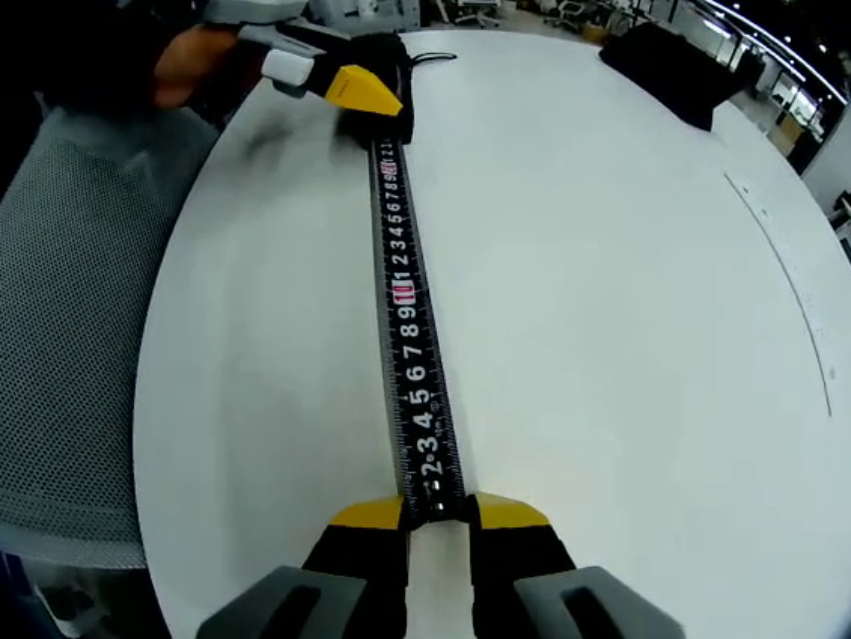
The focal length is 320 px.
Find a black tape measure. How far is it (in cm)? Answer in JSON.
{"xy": [419, 406], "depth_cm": 12.6}
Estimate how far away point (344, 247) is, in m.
0.173
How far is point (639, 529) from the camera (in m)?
0.113
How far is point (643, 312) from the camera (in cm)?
15.3
